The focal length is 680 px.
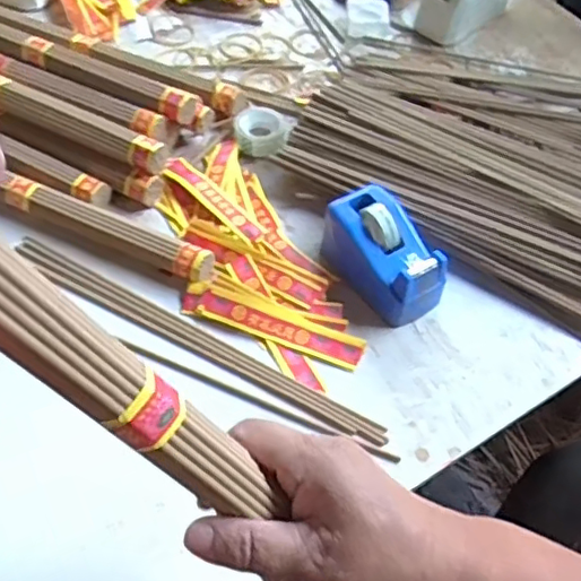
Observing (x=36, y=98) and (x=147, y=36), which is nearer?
(x=36, y=98)

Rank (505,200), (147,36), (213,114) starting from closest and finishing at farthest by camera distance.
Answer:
(505,200), (213,114), (147,36)

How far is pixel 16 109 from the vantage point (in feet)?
1.90

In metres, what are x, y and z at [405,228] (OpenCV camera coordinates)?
(0.088, -0.047, 0.514)

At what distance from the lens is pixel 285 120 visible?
61.9 centimetres

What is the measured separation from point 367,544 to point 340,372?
0.736 ft

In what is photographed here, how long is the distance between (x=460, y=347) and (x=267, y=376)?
144 mm

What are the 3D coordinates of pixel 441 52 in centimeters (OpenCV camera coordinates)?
(16.2, -25.4, 72.4)

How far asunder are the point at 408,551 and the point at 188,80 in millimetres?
490

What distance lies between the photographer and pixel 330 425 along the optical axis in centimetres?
45.4

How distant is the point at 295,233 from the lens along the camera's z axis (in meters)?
0.56

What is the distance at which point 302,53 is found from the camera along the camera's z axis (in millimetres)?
709

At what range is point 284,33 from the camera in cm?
72.8

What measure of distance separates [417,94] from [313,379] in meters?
0.33

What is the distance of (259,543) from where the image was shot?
0.26 m

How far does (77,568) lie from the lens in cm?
39.6

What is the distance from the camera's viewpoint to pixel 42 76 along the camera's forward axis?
589mm

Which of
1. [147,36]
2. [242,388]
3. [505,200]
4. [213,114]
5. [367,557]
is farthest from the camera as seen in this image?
[147,36]

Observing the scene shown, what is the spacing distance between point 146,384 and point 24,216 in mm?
360

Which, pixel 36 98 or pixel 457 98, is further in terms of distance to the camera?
pixel 457 98

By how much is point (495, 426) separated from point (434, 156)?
0.782 feet

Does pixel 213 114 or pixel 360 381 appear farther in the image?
pixel 213 114

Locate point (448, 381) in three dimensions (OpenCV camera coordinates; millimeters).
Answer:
(113, 65, 477)
